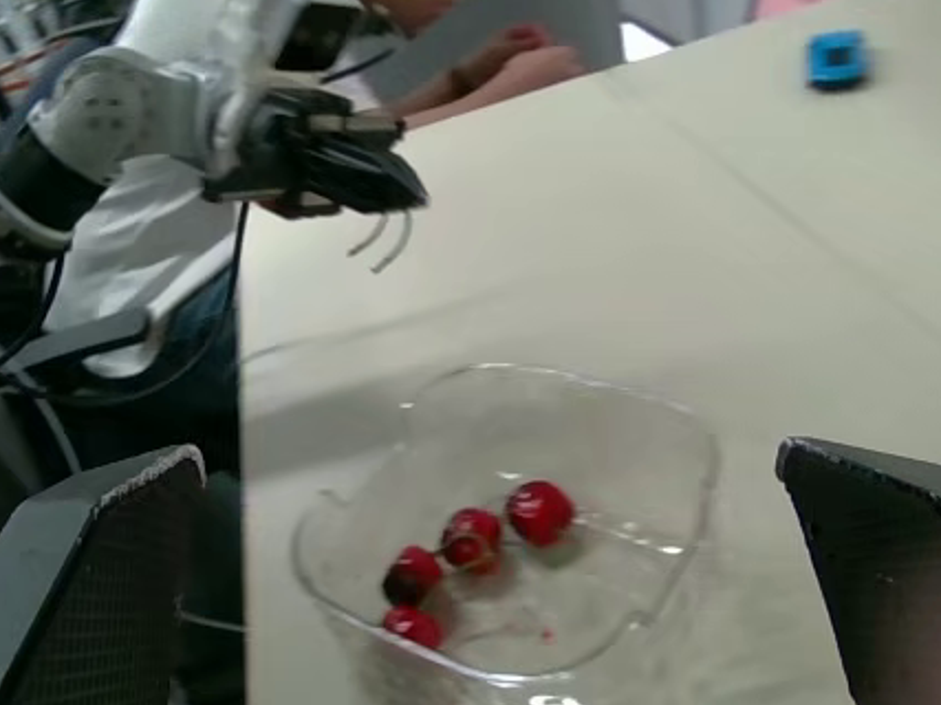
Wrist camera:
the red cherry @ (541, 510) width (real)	1.2 inches
